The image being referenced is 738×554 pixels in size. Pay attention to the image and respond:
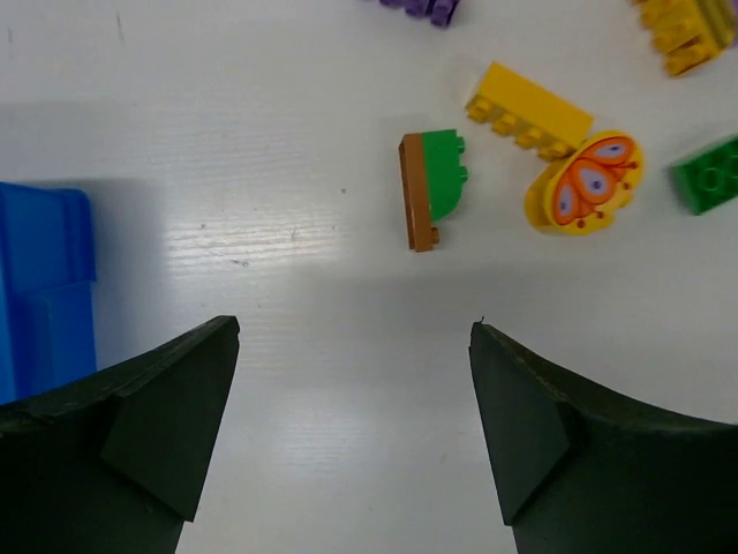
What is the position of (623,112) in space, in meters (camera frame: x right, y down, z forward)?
(0.154, -0.102, 0.272)

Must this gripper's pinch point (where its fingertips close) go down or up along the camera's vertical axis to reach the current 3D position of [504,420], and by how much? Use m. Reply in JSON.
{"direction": "down", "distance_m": 0.018}

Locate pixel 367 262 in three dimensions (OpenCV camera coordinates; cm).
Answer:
(-0.1, -1.1, 27.7)

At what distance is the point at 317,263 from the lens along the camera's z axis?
277 mm

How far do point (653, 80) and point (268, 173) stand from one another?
239 mm

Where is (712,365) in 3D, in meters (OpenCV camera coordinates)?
(0.219, 0.054, 0.286)

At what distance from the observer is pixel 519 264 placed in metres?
0.279

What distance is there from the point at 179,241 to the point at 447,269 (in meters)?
0.164

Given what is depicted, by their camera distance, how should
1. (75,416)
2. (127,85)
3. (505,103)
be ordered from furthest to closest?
1. (127,85)
2. (505,103)
3. (75,416)

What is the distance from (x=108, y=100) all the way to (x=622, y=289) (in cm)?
33.2

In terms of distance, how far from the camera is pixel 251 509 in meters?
0.290

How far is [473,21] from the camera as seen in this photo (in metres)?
0.266

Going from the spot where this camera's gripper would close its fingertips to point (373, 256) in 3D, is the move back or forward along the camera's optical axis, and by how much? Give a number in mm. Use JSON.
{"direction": "forward", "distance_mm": 127}

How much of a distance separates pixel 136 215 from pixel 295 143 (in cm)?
10.6

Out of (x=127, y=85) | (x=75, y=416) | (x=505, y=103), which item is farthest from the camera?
(x=127, y=85)

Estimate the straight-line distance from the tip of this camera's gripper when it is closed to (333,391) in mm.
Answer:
145

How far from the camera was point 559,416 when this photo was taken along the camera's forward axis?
0.079m

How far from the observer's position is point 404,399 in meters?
0.285

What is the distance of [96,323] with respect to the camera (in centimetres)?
27.6

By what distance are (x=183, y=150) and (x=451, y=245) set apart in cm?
17.1

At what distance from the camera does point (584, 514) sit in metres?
0.072

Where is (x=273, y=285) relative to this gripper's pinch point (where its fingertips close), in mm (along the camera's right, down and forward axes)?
(-52, -14, 128)

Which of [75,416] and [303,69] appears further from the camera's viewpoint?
[303,69]

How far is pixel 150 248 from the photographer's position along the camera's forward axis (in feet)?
0.899

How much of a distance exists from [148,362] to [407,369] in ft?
0.653

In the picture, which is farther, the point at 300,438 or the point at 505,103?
the point at 300,438

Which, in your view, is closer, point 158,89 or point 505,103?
point 505,103
